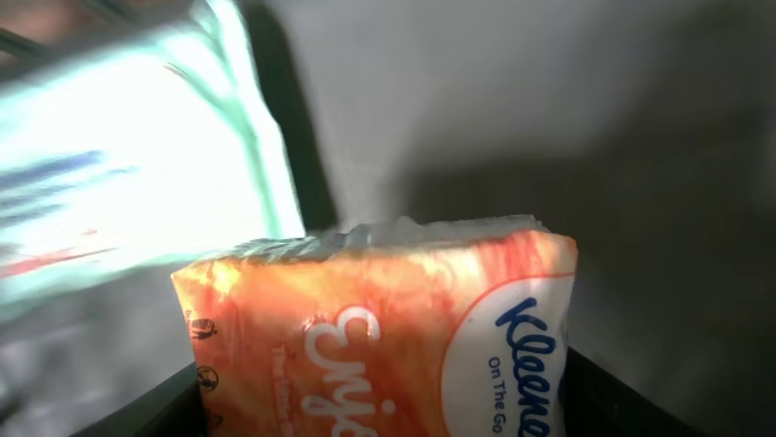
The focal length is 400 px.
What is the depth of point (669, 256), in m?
0.142
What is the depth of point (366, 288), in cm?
6.6
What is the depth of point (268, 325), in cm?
6.7
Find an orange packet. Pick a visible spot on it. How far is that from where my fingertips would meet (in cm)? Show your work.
Where the fingertips would meet: at (387, 358), depth ≈ 9.5 cm
Orange packet: at (378, 331), depth ≈ 6.6 cm
Ahead = object depth - fingertip depth = 6.6 - 9.5 = -2.9 cm
Right of the fingertips ≈ -0.1 cm
Down from the fingertips ≈ -1.5 cm
Distance = √(ahead² + right² + down²) = √((-2.9)² + (-0.1)² + (-1.5)²) = 3.3 cm
